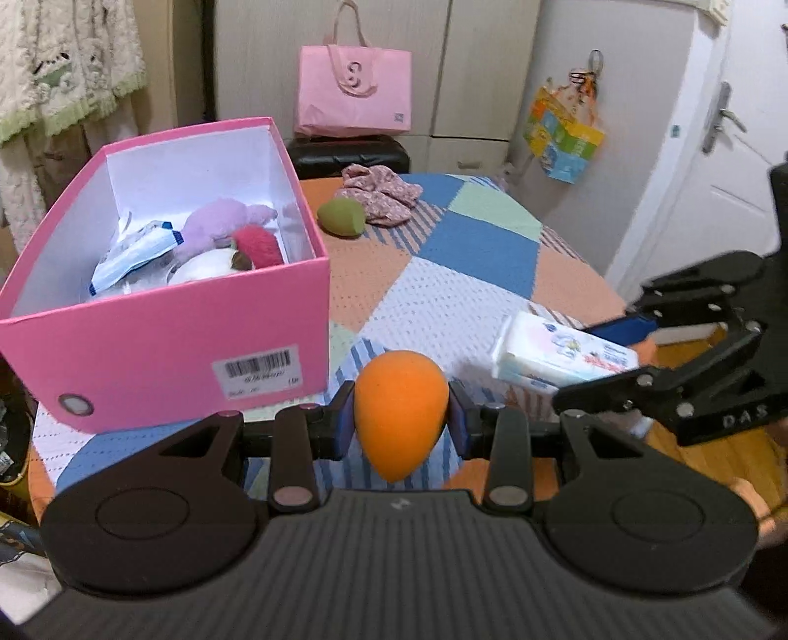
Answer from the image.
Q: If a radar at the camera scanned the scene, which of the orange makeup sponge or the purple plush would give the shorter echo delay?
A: the orange makeup sponge
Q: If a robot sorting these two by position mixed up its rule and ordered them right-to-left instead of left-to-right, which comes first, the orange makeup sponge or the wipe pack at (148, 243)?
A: the orange makeup sponge
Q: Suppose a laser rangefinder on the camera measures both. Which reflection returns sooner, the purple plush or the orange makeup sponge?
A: the orange makeup sponge
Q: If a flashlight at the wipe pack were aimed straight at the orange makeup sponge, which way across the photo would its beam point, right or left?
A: right
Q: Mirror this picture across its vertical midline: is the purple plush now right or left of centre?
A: right
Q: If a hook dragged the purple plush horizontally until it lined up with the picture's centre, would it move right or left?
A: right
